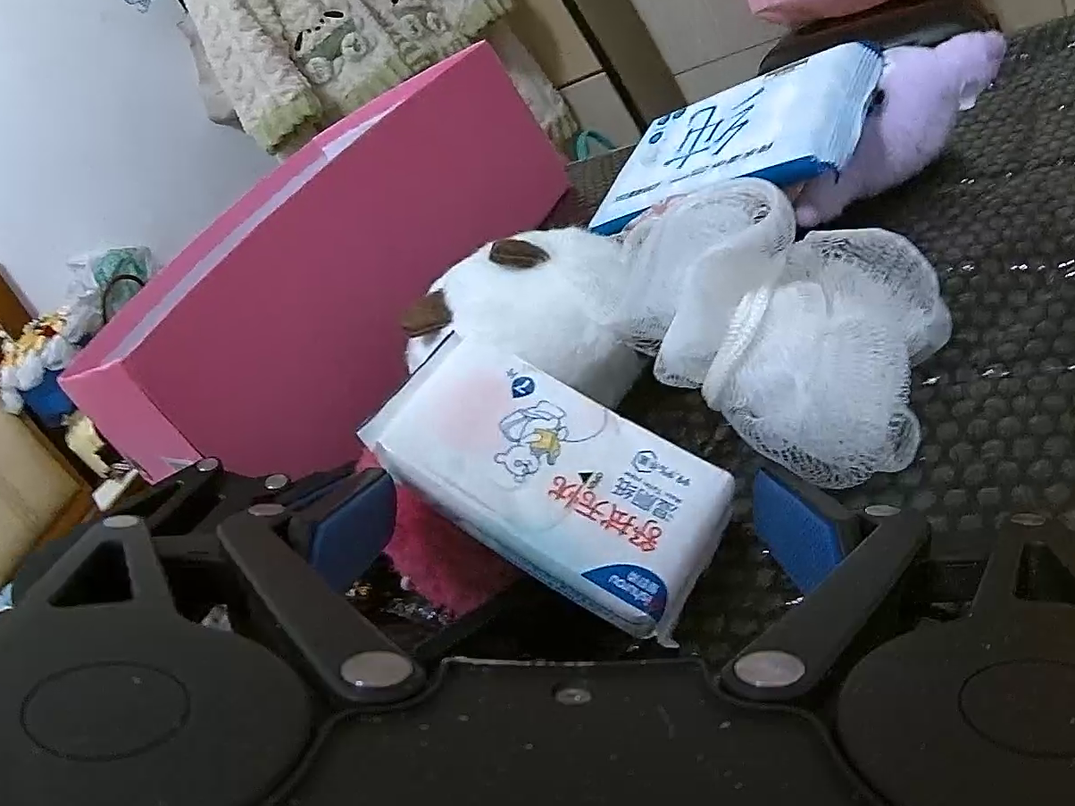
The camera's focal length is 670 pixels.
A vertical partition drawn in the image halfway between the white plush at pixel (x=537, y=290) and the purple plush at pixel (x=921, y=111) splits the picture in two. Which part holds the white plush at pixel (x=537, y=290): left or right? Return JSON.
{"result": "left"}
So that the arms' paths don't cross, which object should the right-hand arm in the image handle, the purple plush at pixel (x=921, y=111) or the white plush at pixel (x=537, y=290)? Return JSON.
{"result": "the purple plush"}
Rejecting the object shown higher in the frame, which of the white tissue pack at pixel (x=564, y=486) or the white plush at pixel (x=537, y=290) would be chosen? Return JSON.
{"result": "the white tissue pack"}
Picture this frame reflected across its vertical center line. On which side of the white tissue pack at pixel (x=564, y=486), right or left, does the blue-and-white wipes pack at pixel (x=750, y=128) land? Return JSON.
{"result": "left"}
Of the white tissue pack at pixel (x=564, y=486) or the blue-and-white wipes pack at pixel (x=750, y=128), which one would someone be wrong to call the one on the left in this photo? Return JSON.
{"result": "the blue-and-white wipes pack"}
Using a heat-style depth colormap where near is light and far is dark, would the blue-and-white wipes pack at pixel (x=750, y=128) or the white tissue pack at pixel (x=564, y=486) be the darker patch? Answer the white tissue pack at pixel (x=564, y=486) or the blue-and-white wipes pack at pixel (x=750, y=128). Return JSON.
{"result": "the blue-and-white wipes pack"}
